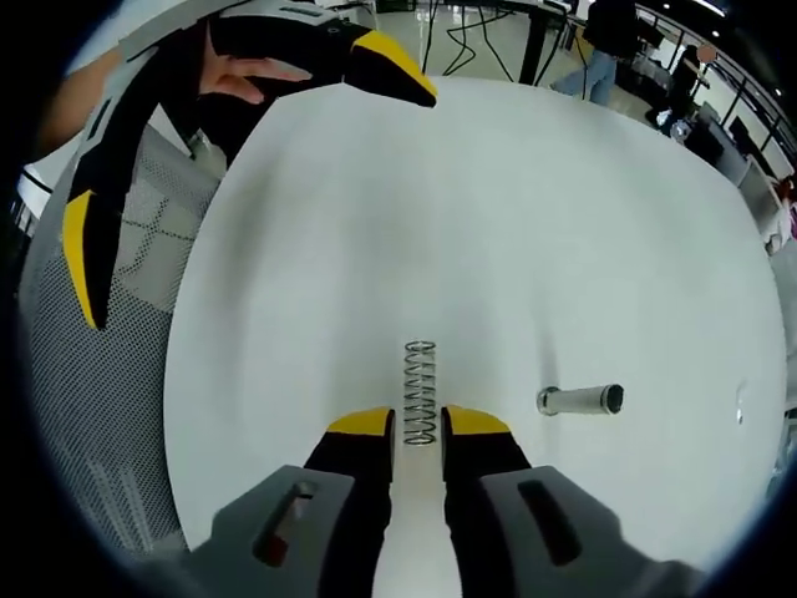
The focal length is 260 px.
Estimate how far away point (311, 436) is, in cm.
11.7
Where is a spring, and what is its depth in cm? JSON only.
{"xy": [419, 360], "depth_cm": 13.1}
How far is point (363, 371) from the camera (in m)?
0.130
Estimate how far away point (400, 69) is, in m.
0.080
